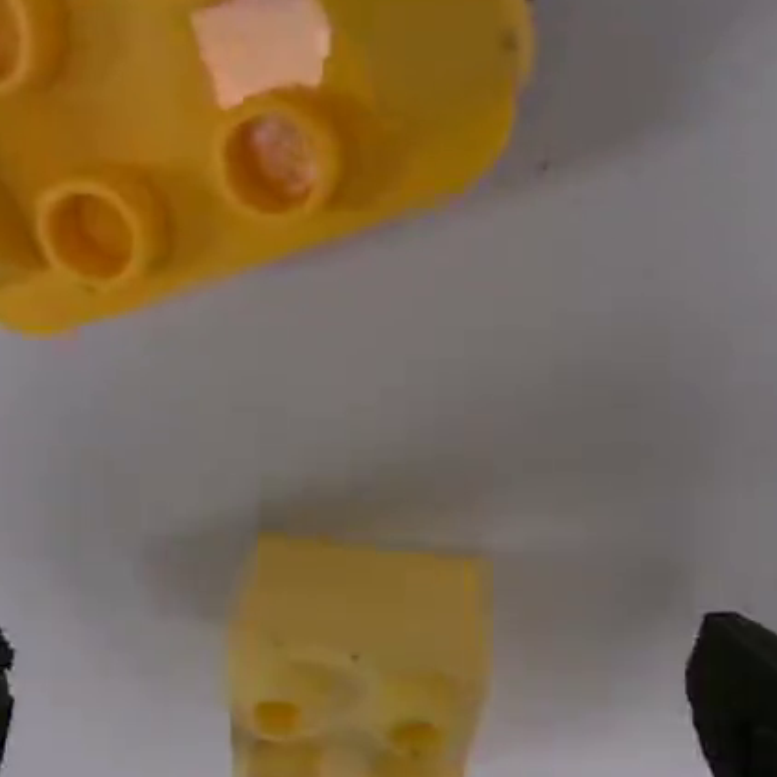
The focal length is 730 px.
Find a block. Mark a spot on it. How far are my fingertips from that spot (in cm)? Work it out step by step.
Where the fingertips would meet: pixel (353, 658), depth ≈ 9.5 cm
Block: pixel (361, 669), depth ≈ 8.4 cm
Forward = object depth - fingertip depth = 8.4 - 9.5 = -1.1 cm
Right of the fingertips ≈ 0.1 cm
Down from the fingertips ≈ -0.3 cm
Total distance = √(forward² + right² + down²) = √((-1.1)² + 0.1² + (-0.3)²) = 1.1 cm
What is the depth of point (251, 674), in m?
0.086
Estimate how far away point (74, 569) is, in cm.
11.1
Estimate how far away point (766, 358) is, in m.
0.080
